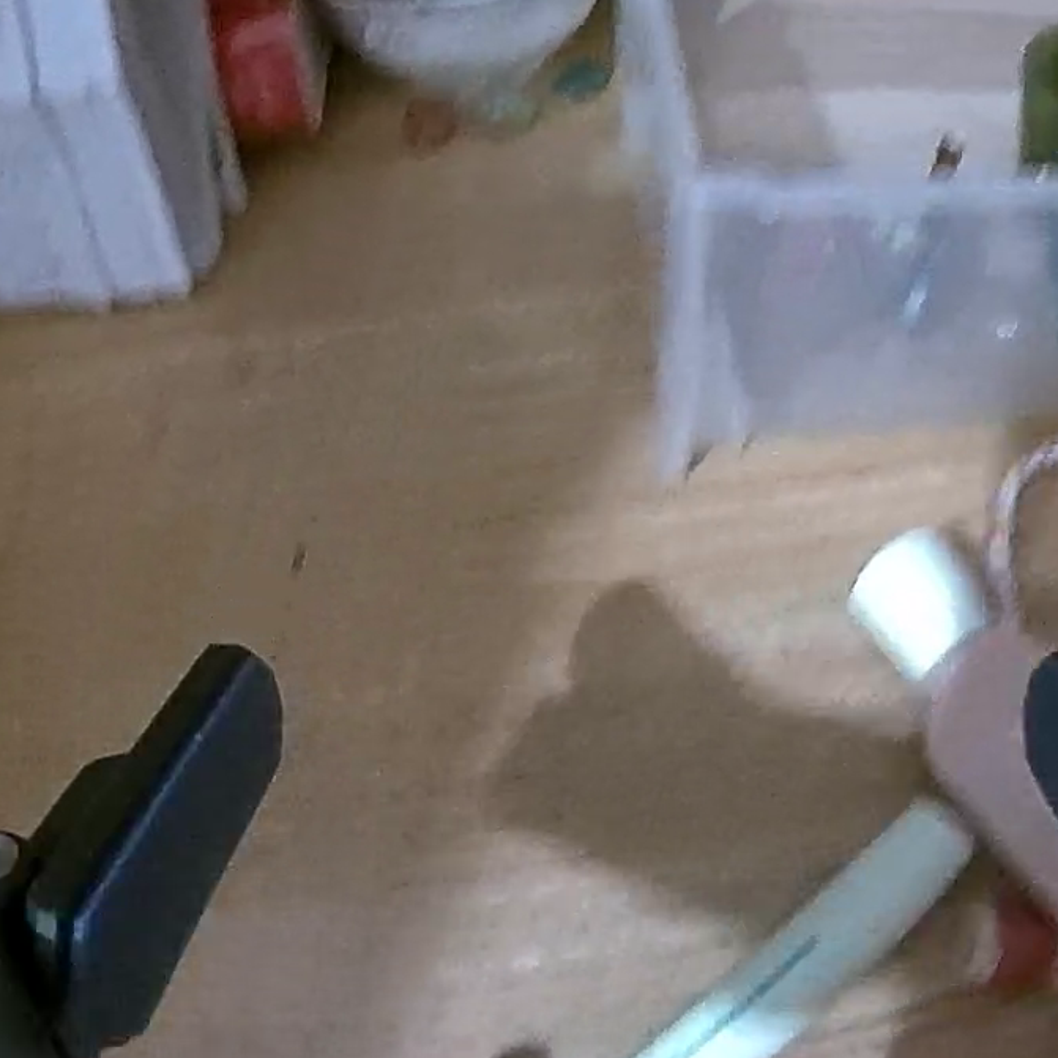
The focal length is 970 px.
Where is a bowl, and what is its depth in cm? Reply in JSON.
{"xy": [465, 41], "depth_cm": 27.3}
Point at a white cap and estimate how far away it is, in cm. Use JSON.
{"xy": [921, 596], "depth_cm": 17.0}
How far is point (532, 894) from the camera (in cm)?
15.2
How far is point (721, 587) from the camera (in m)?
0.194
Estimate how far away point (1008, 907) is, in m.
0.137
